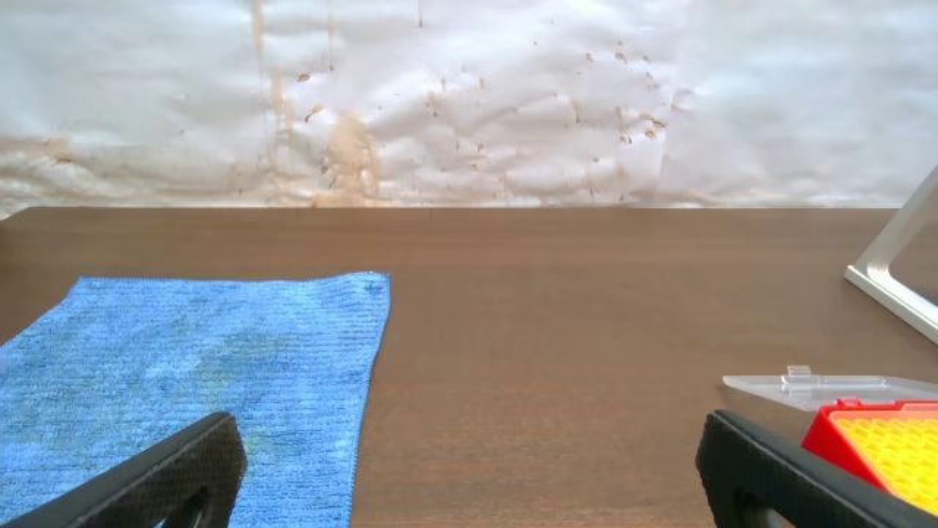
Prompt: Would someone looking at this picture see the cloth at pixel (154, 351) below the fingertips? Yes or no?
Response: No.

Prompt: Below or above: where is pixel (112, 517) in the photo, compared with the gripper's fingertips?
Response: In the photo, pixel (112, 517) is below the gripper's fingertips.

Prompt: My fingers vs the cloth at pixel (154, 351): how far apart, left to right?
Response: For the cloth at pixel (154, 351): 25.1cm left.

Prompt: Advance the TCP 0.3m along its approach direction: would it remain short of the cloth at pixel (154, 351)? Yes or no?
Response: No

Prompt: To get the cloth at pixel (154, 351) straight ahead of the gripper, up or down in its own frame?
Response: Move down.

